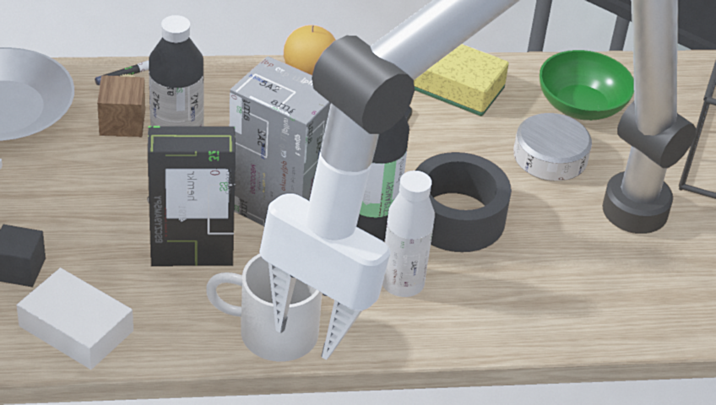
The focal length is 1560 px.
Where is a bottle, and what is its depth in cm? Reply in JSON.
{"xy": [409, 235], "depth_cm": 153.8}
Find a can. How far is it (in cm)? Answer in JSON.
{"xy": [552, 147], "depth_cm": 173.2}
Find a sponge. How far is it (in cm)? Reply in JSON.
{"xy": [465, 79], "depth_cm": 180.1}
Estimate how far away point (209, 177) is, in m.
1.524
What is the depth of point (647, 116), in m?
1.582
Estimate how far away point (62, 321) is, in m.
1.499
